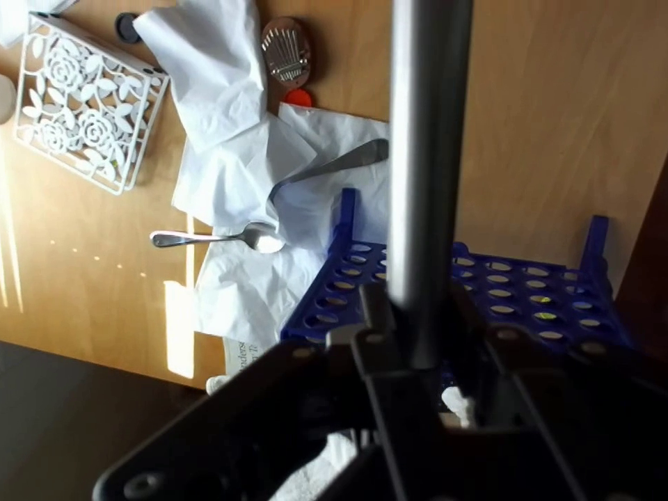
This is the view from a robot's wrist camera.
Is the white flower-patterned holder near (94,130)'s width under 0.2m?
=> Yes
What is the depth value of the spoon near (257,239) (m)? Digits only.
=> 0.620
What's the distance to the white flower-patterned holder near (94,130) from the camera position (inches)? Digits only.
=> 23.5
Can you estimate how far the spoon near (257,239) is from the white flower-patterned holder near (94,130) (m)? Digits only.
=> 0.227
